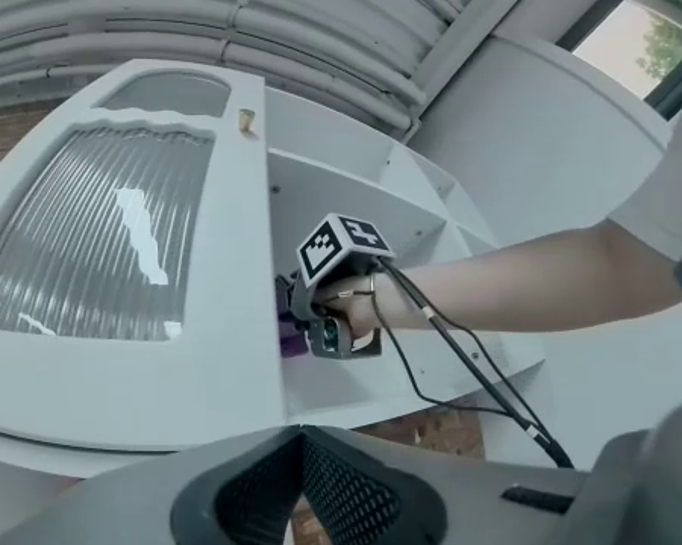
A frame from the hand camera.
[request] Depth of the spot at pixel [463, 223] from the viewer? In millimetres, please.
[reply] 763 millimetres.
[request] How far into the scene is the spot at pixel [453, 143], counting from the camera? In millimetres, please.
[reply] 1204 millimetres.
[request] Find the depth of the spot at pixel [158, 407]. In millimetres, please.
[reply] 79 millimetres.
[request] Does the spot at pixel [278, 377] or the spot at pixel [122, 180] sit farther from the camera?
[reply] The spot at pixel [122, 180].
